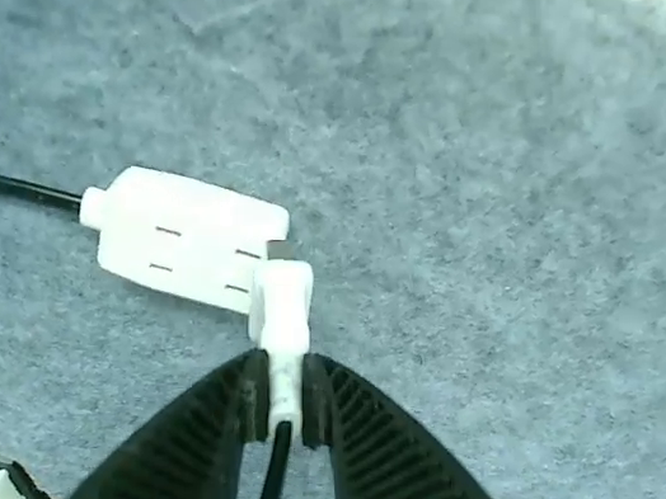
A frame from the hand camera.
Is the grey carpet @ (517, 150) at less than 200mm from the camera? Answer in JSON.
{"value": true}

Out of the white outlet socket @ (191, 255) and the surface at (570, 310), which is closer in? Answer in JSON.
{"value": "white outlet socket @ (191, 255)"}

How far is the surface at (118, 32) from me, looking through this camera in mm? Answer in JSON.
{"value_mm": 144}

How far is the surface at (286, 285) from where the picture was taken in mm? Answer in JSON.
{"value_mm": 136}

